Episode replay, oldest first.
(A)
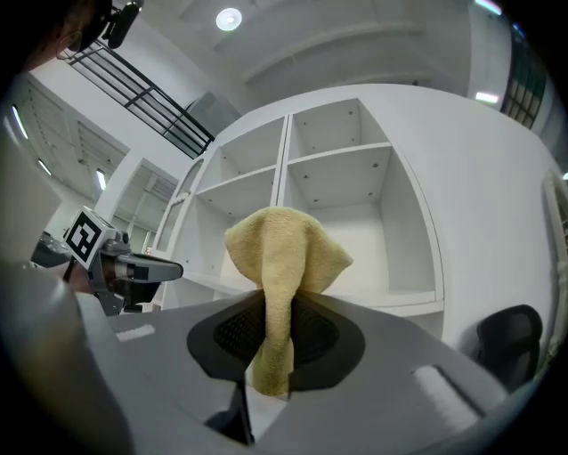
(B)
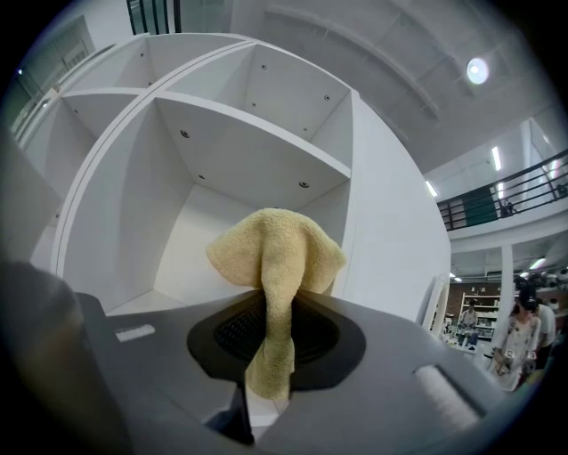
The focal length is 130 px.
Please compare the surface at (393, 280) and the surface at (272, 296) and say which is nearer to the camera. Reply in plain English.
The closer one is the surface at (272, 296).
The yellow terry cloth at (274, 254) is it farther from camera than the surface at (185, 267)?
no
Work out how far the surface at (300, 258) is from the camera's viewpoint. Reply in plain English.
The camera is 9.9 cm from the surface at (300, 258).
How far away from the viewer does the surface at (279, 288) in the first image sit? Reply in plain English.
Its depth is about 9.1 cm.
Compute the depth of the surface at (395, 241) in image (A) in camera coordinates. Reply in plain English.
Maybe 28.7 cm.
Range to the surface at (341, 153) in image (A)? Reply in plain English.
Looks like 27.4 cm.
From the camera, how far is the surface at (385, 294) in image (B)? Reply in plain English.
Close to 43.6 cm.
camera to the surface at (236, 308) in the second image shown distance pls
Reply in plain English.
Roughly 6.8 cm from the viewpoint.
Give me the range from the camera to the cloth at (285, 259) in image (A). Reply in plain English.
The depth is 9.4 cm.
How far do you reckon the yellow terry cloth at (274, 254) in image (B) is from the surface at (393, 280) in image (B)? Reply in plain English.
They're about 63.2 cm apart.
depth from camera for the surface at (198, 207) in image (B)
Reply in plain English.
The surface at (198, 207) in image (B) sits about 29.9 cm away.
